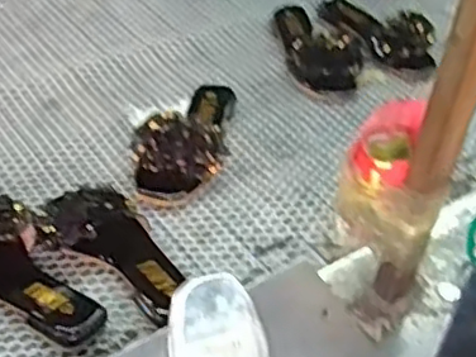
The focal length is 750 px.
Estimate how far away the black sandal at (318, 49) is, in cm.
116.3
